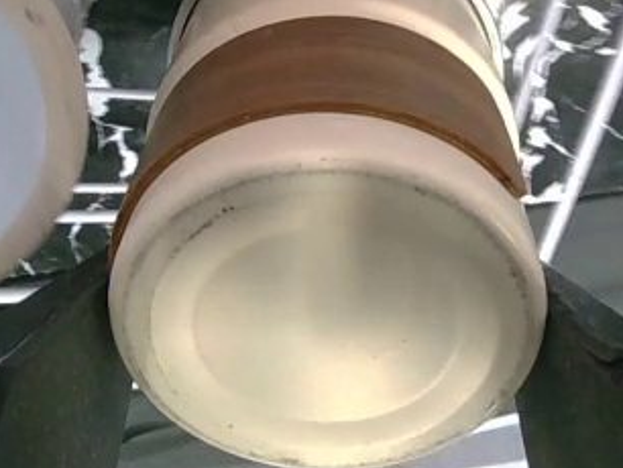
What depth would a depth sensor at the camera report for point (151,283)? (Unit: inches) Just the number.
=> 4.3
What depth would a depth sensor at the camera report for point (11,316)? (Unit: inches) Just the number.
=> 4.2
What depth would a depth sensor at the camera report for point (55,192)? (Unit: inches) Just the number.
=> 4.6
What depth would a depth sensor at the camera report for point (265,328)? (Unit: inches) Just the number.
=> 4.4
What depth would a depth sensor at the camera report for point (485,145)? (Unit: inches) Just the number.
=> 4.4
What depth would a depth sensor at the camera report for point (53,306)? (Unit: inches) Just the number.
=> 4.3
